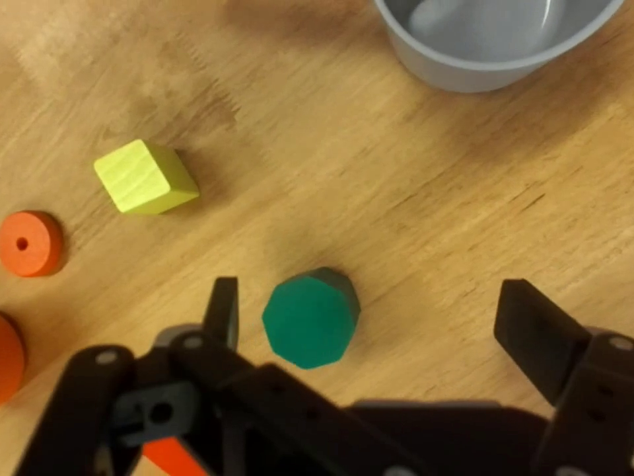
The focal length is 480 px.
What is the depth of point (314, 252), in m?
0.237
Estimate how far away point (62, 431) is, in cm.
8.6
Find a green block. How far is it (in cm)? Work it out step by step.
Pixel: (308, 322)
Edge pixels: (299, 274), (326, 364)
Size in pixels = sqrt((326 - 299)**2 + (364 - 274)**2) = 94 px
Actual size ~ 3.8 cm
Distance from the camera = focal length * actual size / size in pixels = 480 * 3.8 / 94 = 19.4 cm
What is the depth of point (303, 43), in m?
0.234
